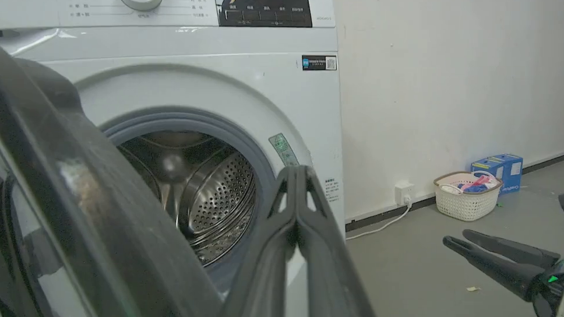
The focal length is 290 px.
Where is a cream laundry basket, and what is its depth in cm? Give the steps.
Position in the image: (465, 206)
Endpoints: (436, 198), (498, 194)
Size in pixels = sqrt((498 - 436)^2 + (198 - 194)^2) = 62 px
Actual size ≈ 28.7 cm
Depth = focal length * actual size / size in pixels = 290 * 28.7 / 62 = 134.2 cm
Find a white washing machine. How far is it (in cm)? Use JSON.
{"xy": [182, 46], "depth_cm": 39.4}
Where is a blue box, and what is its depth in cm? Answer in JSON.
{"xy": [504, 165], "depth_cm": 148.2}
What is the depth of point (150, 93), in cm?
39.7
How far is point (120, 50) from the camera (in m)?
0.36
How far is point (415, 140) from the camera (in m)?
1.34
